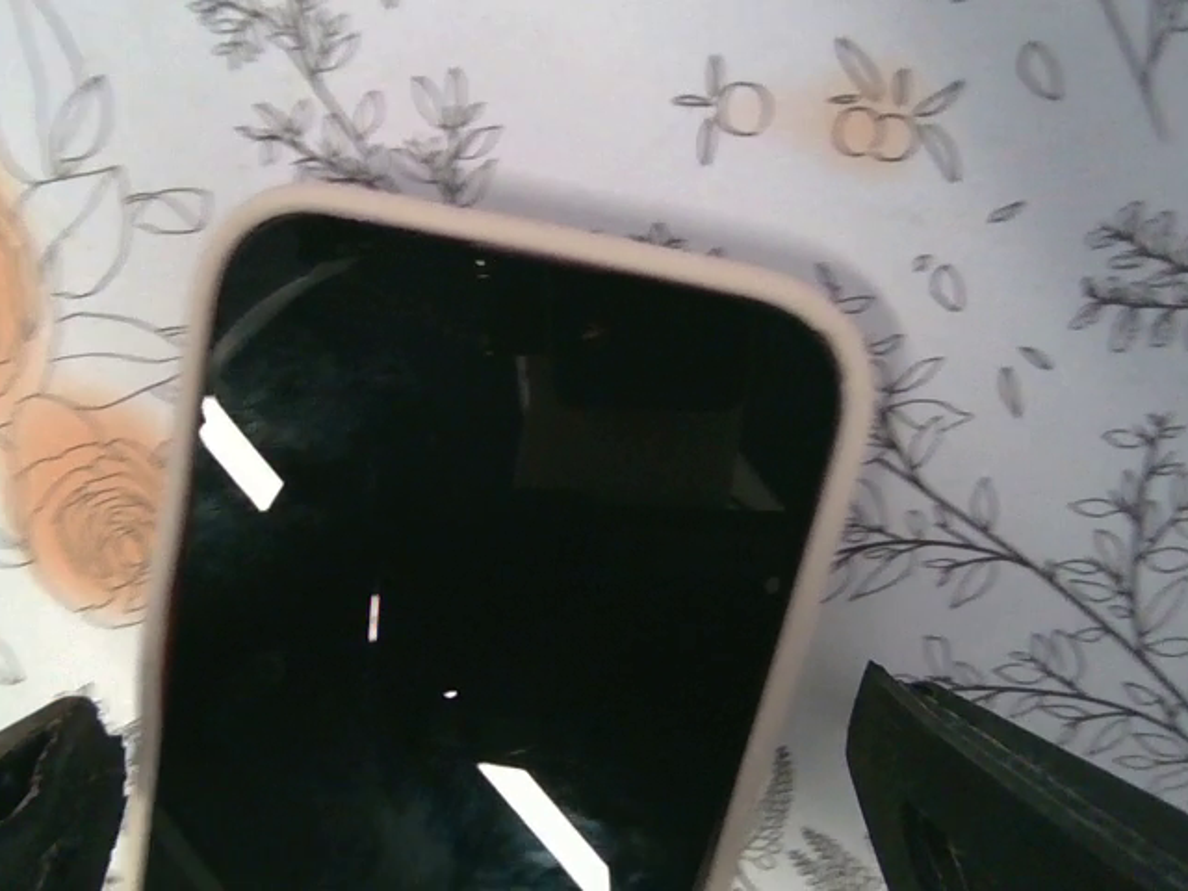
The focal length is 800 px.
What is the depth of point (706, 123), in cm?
9.0
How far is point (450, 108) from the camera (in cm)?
9.4
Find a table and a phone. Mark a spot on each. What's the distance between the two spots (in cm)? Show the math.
Table: pixel (995, 221), depth ≈ 8.8 cm
Phone: pixel (492, 559), depth ≈ 9.8 cm
Offset across the image ≈ 6.8 cm
Depth offset = 9.8 - 8.8 = 1.0 cm
Straight-line distance = sqrt(offset across the image^2 + depth offset^2) = sqrt(6.8^2 + 1.0^2) = 6.9 cm
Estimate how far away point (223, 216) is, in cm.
10.0
